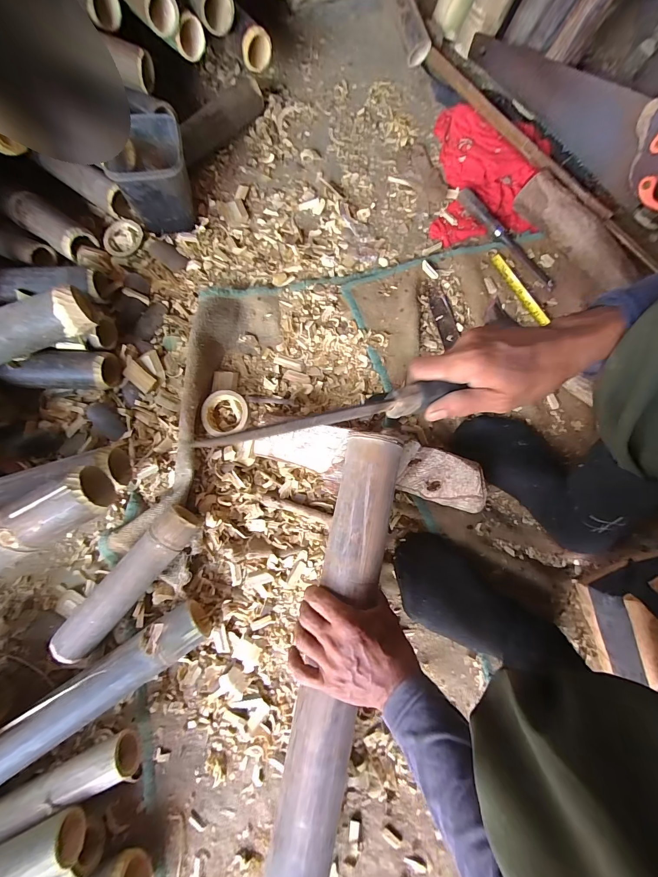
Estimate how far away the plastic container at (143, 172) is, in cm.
56.8
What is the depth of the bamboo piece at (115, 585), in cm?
45.5
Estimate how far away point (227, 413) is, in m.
0.517
